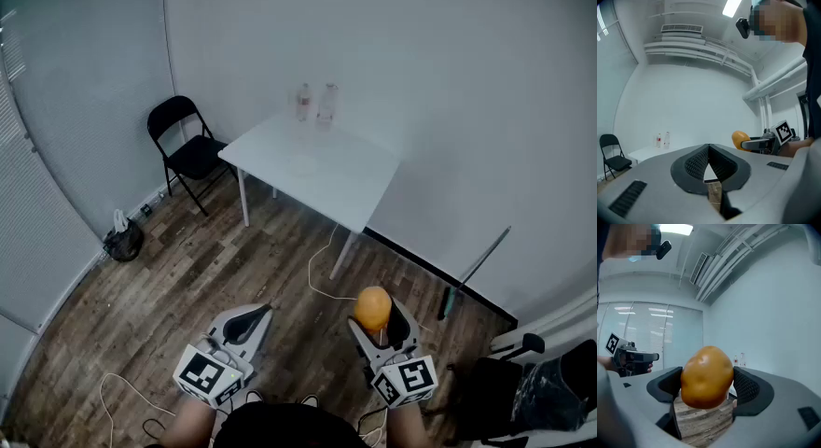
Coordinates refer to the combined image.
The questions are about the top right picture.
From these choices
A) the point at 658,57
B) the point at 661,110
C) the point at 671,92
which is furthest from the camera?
the point at 658,57

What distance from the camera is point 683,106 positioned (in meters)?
1.24

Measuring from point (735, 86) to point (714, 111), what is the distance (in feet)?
3.38

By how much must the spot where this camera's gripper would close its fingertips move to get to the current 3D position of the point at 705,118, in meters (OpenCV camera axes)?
(-0.071, 0.081, 1.181)

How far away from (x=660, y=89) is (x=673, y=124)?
0.82 m

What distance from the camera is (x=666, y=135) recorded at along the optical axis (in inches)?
39.96

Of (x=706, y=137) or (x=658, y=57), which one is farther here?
(x=658, y=57)

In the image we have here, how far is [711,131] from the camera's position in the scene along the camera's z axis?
125.7cm

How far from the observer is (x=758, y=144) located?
0.535 ft

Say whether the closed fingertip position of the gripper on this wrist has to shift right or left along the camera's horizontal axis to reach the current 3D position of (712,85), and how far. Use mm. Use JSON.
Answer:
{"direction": "right", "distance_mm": 84}

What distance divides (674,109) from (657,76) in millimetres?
1003

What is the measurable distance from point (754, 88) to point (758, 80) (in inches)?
9.56

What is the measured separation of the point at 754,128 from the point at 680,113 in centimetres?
187.2

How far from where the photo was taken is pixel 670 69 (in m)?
1.38

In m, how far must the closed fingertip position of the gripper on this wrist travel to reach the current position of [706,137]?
1.18

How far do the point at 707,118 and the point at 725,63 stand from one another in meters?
1.48

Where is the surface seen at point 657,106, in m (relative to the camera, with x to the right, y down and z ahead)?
(-1.020, -0.099, 1.102)

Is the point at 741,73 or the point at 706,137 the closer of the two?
the point at 706,137

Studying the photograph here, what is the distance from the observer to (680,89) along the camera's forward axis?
4.302 feet

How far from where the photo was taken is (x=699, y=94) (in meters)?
1.39

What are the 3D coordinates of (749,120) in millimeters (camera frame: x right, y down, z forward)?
(1086, 227, 1588)

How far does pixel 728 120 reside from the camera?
55.74 inches

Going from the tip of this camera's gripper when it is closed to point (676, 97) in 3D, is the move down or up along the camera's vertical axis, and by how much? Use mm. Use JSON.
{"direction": "up", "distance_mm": 353}

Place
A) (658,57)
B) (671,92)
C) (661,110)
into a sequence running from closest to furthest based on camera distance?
(661,110), (671,92), (658,57)

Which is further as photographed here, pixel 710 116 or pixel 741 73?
pixel 741 73

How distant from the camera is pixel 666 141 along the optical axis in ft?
3.16

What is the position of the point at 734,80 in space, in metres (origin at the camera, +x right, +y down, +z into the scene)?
(0.752, -0.949, 1.794)
